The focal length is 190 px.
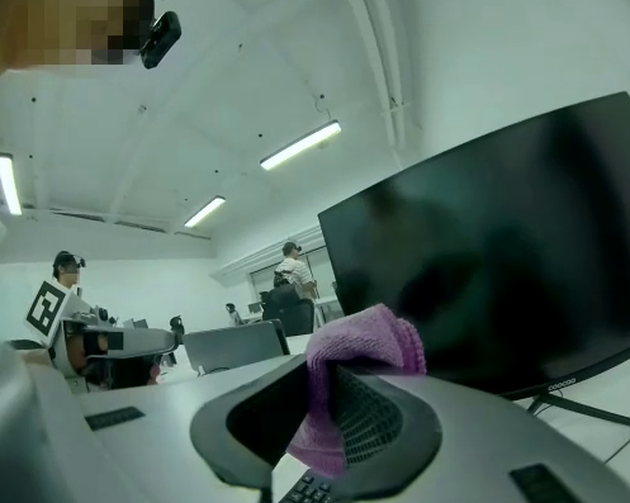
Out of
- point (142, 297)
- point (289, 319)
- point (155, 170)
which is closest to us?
point (289, 319)

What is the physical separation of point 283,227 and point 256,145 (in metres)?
1.86

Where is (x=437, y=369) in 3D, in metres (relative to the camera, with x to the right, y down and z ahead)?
(0.174, 0.165, 0.213)

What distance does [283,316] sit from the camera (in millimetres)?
1516

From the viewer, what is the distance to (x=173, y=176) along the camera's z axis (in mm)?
2908

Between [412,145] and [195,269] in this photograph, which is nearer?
[412,145]

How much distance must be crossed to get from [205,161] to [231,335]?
10.559ft

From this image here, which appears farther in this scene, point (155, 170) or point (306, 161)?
point (306, 161)

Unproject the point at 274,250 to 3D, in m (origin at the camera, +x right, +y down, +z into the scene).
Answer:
(-0.898, -0.033, 4.190)

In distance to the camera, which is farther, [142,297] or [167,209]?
[167,209]

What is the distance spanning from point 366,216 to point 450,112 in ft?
6.98

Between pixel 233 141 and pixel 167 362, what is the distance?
3.04m

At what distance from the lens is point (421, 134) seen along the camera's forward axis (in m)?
2.54

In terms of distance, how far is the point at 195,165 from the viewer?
2887 mm

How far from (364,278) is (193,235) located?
19.504 feet

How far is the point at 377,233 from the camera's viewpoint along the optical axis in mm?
274

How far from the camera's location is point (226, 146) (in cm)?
274.8

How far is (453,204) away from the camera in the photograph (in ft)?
0.70

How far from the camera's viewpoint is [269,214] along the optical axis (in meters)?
4.47

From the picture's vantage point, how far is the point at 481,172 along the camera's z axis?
0.19m

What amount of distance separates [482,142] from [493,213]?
96 millimetres

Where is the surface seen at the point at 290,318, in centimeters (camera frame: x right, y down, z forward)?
(-19.6, 53.9, 147.7)

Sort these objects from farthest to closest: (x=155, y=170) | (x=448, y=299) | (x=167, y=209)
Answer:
(x=167, y=209) > (x=155, y=170) > (x=448, y=299)
